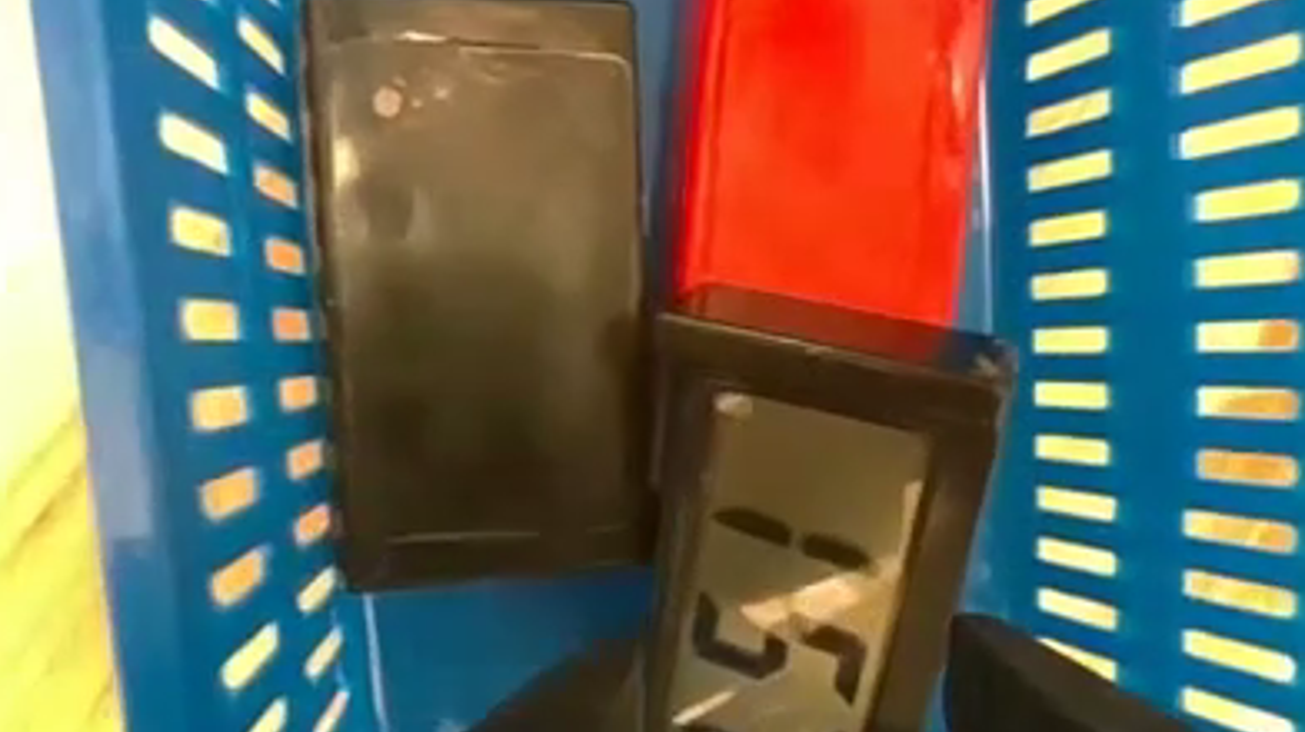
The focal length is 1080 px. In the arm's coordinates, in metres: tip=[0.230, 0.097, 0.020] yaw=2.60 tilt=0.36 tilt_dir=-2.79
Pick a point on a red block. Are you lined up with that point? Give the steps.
Red block: pixel (823, 71)
Spot straight below the gripper: (806, 663)
Gap right in the image ≈ 0.003 m
Gap up in the image ≈ 0.060 m
Image right, in the arm's axes = (cos(yaw), sin(yaw)) = (cos(2.60), sin(2.60)) = (-0.857, 0.516)
Image up, in the arm's axes = (-sin(yaw), cos(yaw)) = (-0.516, -0.857)
Move = gap right · image right + gap up · image up = 0.003 · (-0.857, 0.516) + 0.060 · (-0.516, -0.857) = (-0.034, -0.050) m
New position = tip + move = (0.230, 0.097) + (-0.034, -0.050) = (0.196, 0.047) m
Distance to move = √((-0.034)² + (-0.050)²) = 0.060 m
Lined up (within 0.02 m)? 0.060 ≥ 0.02, so no
